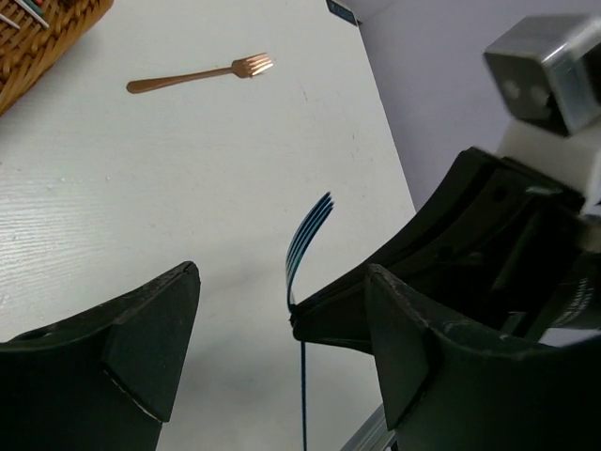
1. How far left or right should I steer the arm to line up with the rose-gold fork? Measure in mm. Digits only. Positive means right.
-101
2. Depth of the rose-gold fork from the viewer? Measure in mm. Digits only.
418
